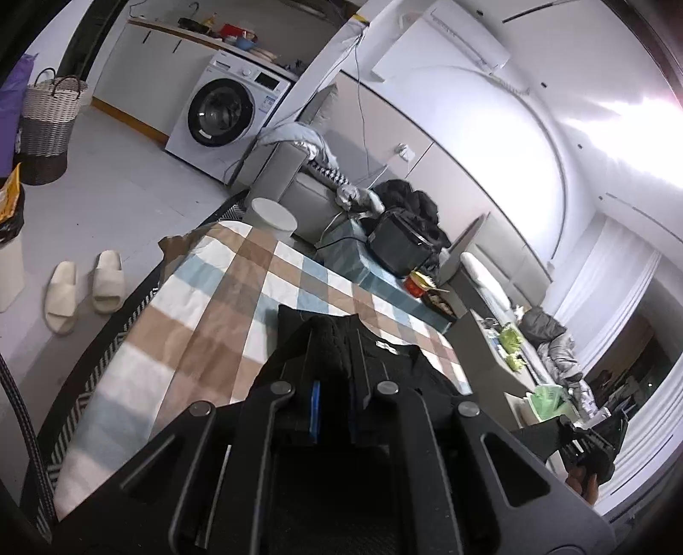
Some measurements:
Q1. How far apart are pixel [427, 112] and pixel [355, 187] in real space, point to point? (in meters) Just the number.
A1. 1.55

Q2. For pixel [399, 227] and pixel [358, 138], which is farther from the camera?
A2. pixel [358, 138]

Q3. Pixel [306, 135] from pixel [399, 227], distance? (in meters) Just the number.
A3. 0.90

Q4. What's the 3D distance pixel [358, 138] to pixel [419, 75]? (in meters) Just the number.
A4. 1.03

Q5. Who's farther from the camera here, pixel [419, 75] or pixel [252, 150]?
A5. pixel [419, 75]

